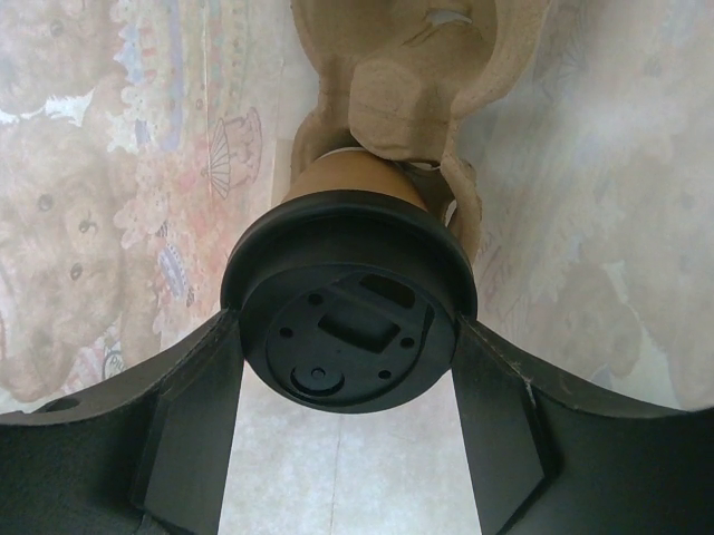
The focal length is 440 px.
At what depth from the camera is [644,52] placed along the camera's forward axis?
171mm

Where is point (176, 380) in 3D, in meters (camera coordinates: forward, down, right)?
(0.090, 0.023, -0.037)

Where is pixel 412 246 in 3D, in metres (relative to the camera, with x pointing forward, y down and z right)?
(0.129, -0.007, 0.016)

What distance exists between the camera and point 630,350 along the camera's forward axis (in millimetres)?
231

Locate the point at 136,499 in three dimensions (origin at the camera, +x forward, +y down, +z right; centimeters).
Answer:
(7.3, 3.9, -3.7)

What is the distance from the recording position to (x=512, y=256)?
234 millimetres

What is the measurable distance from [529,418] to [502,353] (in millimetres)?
23

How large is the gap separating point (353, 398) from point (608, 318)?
0.153 m

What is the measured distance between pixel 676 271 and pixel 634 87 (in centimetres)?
8.6

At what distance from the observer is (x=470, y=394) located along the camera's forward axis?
0.124 metres

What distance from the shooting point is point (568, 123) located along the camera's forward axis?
193 mm

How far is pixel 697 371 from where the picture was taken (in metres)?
0.211

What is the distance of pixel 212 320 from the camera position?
0.131 m

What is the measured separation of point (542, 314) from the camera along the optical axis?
0.789 ft

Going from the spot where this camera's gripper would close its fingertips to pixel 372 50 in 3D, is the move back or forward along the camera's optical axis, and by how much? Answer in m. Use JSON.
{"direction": "forward", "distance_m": 0.024}

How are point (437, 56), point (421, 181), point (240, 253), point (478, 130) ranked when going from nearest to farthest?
point (240, 253), point (437, 56), point (421, 181), point (478, 130)

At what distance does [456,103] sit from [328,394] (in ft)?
0.383

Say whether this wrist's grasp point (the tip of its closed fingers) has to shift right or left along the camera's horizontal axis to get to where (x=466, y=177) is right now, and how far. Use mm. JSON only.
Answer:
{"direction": "right", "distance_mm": 47}

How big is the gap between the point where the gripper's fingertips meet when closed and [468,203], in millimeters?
72

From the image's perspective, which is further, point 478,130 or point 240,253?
point 478,130

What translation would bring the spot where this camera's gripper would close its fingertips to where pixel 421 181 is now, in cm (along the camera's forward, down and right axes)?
(4.2, -5.7, 3.1)

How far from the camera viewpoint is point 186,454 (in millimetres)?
95

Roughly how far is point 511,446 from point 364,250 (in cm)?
6.0

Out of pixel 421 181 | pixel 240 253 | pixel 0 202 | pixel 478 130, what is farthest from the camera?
pixel 0 202

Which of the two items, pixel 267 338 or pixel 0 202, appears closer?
pixel 267 338

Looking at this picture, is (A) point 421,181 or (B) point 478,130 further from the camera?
(B) point 478,130

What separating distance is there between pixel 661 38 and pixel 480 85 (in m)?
0.076
